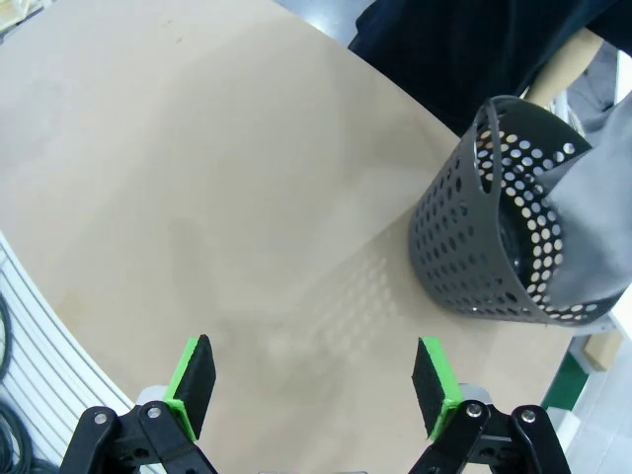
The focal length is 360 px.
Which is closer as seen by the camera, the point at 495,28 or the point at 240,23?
the point at 495,28

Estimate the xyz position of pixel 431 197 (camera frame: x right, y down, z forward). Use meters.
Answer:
(0.129, -0.057, 0.387)

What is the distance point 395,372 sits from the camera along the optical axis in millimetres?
426

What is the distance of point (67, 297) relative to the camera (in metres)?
0.371

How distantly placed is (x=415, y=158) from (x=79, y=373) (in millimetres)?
547

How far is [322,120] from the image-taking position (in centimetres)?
49.4

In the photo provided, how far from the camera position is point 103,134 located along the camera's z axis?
16.92 inches

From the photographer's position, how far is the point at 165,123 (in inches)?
17.74

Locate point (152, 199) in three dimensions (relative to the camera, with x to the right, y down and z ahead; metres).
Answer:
(-0.209, -0.061, 0.422)

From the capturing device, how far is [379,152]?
0.498 m

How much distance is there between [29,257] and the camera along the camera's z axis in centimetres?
37.1

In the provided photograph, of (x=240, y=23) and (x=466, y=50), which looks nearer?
(x=466, y=50)

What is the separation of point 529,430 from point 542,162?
41.7 cm

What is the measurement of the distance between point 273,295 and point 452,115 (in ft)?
1.392

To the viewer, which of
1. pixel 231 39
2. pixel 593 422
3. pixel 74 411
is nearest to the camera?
pixel 74 411

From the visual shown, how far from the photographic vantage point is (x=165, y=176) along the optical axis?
0.433 m

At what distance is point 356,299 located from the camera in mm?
440

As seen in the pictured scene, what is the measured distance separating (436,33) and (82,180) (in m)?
0.557

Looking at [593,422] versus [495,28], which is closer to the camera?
[495,28]

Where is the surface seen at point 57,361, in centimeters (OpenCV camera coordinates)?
(-32.5, 14.4, 35.0)

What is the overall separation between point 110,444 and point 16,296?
44.6 centimetres

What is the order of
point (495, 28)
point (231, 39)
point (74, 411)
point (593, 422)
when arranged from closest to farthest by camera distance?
point (74, 411), point (495, 28), point (231, 39), point (593, 422)

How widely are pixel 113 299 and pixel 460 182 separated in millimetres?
405
